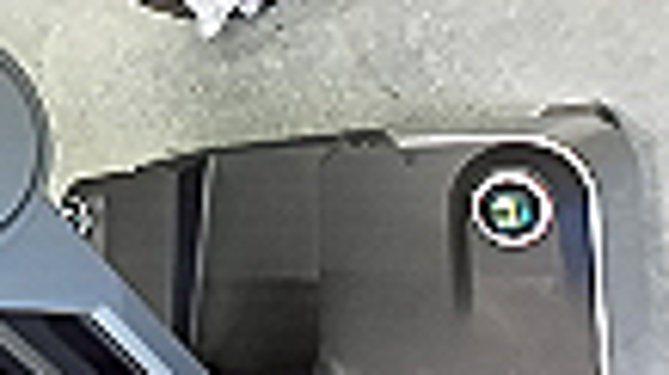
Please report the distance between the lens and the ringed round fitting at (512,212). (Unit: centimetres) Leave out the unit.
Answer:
40.3
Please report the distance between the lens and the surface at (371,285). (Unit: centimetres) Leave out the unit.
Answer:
47.4
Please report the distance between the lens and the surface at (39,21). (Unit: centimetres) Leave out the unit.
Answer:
113.3
